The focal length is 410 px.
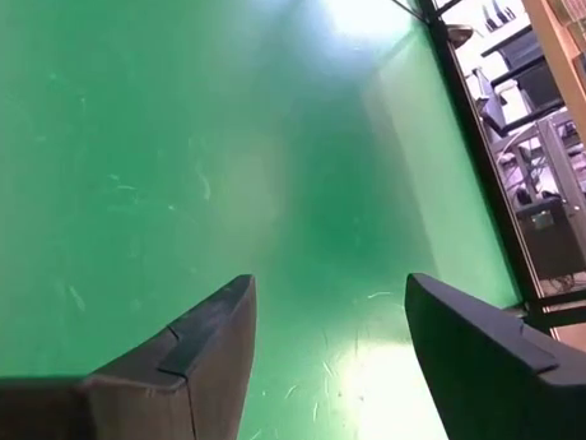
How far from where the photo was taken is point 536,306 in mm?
465

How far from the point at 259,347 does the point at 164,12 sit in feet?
0.640

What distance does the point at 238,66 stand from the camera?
10.48 inches

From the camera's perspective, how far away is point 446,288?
0.307 feet

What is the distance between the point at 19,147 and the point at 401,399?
0.251m

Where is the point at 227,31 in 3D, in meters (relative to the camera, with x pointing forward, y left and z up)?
(0.272, 0.043, 0.124)

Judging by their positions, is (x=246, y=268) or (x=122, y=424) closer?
(x=122, y=424)

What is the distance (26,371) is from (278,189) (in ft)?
0.515

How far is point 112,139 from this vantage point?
0.188 meters

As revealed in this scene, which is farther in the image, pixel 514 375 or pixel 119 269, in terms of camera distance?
pixel 119 269

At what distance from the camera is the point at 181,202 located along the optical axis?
0.203 meters

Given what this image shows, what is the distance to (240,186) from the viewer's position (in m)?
0.233

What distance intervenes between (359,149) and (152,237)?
0.202 metres

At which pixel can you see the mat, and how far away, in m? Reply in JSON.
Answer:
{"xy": [329, 361], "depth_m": 0.234}

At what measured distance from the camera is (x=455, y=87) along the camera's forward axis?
544 mm

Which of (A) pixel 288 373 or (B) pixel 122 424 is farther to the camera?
(A) pixel 288 373

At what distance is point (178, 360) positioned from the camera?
0.205ft

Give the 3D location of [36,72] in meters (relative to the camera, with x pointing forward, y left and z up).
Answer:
(0.175, 0.109, 0.063)
